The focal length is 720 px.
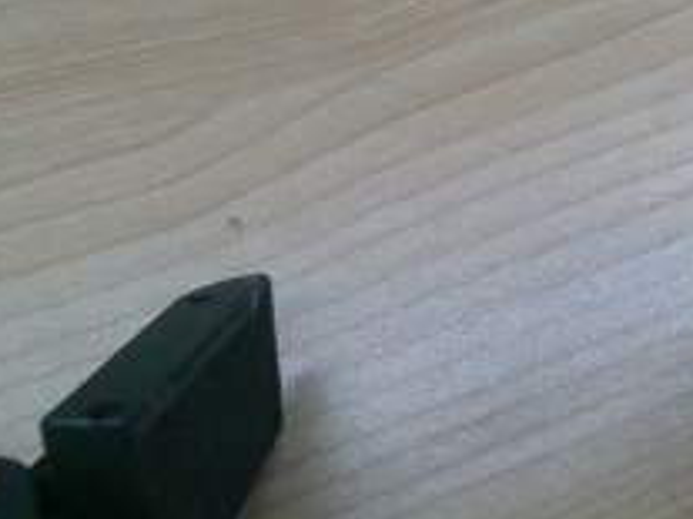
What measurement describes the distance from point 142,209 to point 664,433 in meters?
0.091

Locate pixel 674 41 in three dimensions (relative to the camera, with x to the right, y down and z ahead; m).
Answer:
(0.063, -0.042, 0.132)

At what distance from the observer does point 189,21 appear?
151 millimetres

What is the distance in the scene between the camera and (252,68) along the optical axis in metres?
0.143

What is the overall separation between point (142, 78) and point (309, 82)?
3.1 centimetres

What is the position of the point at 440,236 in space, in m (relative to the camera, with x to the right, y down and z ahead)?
(0.016, -0.004, 0.118)

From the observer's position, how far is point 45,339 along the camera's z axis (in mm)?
119

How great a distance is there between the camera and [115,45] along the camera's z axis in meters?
0.150

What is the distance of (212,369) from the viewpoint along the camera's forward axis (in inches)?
2.92

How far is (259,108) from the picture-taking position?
5.41 inches

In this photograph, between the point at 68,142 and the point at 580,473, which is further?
the point at 68,142

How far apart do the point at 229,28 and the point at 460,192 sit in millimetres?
60

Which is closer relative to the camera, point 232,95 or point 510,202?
point 510,202

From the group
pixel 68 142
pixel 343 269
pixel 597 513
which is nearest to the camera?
pixel 597 513

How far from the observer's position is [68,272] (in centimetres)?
12.5

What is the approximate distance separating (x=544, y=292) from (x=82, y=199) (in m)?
0.079

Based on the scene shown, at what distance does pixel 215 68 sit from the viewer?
144 mm

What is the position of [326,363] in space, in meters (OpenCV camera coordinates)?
(-0.003, 0.016, 0.110)

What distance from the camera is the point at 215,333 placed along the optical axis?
77 millimetres

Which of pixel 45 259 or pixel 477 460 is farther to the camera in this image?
pixel 45 259

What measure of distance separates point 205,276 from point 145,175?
0.079 feet

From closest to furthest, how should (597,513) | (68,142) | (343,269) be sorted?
(597,513), (343,269), (68,142)

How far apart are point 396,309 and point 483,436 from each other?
0.024 m
